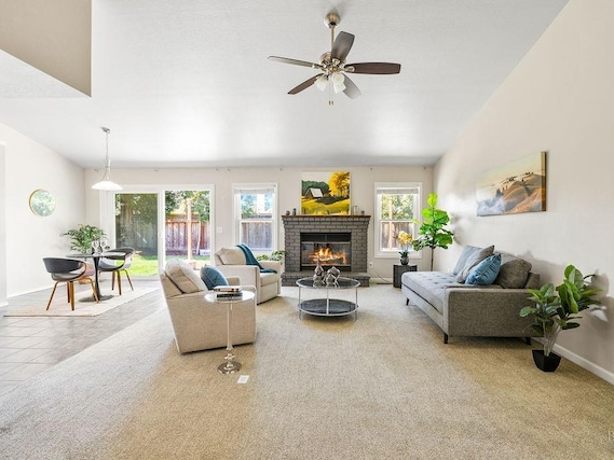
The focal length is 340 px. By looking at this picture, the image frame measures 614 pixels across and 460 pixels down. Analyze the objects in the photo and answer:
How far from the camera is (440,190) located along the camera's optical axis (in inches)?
265

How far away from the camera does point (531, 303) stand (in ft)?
10.7

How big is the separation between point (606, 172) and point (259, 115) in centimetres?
431

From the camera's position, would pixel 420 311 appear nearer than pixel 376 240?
Yes

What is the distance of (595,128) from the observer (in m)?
2.75

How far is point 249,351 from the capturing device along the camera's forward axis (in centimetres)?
327

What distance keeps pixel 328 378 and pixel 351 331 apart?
4.07 ft

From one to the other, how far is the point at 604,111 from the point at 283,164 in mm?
5435

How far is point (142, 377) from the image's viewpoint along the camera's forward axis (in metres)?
2.75

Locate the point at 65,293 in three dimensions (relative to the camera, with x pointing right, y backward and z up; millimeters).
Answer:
(-4283, -6110, -1129)

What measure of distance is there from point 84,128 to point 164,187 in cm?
205

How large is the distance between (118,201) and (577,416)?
27.7ft

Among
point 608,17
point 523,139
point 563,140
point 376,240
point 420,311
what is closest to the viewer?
point 608,17

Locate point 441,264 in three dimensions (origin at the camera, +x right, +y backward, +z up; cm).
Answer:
(269, -663, -69)

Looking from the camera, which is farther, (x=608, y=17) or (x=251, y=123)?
(x=251, y=123)

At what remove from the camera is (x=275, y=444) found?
6.15 feet

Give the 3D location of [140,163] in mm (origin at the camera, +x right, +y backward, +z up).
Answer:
(-3553, -7326, 1435)

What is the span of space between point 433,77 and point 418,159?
112 inches

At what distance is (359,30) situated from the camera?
3.48 metres

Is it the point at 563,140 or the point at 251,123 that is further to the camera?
the point at 251,123

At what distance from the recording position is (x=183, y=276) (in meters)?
3.28

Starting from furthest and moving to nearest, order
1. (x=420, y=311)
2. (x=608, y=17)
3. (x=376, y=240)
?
1. (x=376, y=240)
2. (x=420, y=311)
3. (x=608, y=17)

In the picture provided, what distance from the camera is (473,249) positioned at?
4.70 meters
